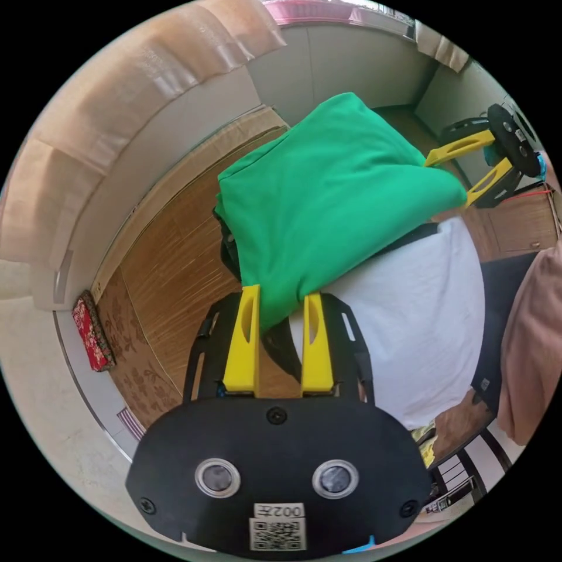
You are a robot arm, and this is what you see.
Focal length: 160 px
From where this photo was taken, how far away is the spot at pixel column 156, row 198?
Approximately 36.1 cm
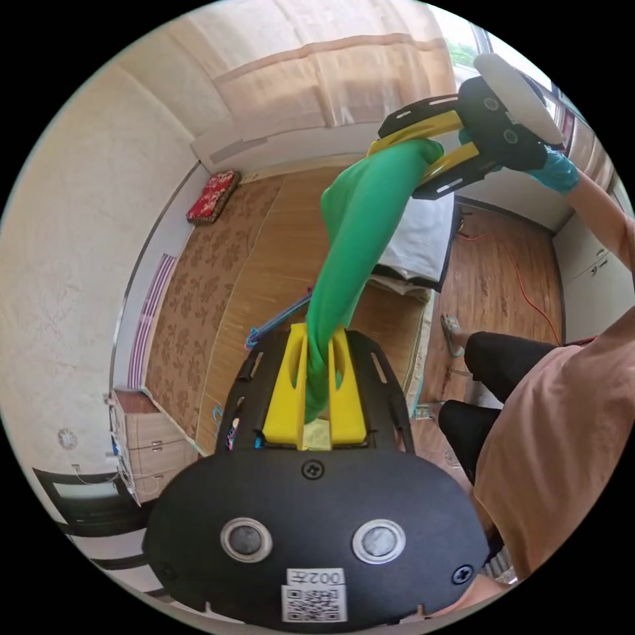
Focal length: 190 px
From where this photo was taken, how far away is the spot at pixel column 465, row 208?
Approximately 129.3 cm
